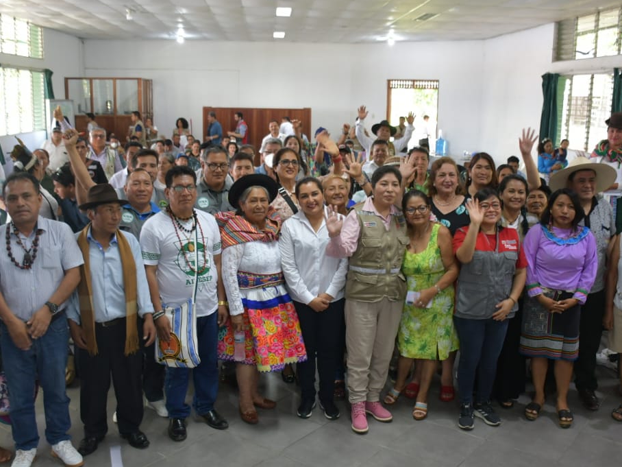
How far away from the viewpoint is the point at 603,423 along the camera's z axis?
361 cm

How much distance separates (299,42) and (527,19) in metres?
6.82

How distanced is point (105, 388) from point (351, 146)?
5.59 m

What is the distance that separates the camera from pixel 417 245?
3468mm

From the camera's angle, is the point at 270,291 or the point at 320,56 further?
the point at 320,56

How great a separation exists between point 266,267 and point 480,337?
4.45 ft

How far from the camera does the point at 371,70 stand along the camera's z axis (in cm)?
1608

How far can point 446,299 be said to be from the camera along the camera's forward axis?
3.53 metres

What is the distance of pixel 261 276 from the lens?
3397 millimetres

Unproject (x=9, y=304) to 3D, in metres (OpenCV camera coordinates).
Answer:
(-1.47, 0.35, 2.87)

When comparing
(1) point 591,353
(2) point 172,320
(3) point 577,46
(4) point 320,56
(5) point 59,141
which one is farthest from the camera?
(4) point 320,56

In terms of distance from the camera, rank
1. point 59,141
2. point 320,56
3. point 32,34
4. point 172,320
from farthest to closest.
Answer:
point 320,56, point 32,34, point 59,141, point 172,320

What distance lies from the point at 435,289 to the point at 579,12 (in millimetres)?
8638

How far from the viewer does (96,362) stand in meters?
3.11

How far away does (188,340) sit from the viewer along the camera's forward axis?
3.19 m

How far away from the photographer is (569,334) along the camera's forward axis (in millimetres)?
3554

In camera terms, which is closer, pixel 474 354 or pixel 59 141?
pixel 474 354

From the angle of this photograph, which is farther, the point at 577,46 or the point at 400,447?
the point at 577,46

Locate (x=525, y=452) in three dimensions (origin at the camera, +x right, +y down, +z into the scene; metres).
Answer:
(1.23, 1.25, 3.27)

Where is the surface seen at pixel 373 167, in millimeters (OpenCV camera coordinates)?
(548, -573, 5013)

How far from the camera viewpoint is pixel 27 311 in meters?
2.87

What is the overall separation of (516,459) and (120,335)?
229cm

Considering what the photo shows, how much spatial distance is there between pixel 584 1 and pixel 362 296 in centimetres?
787
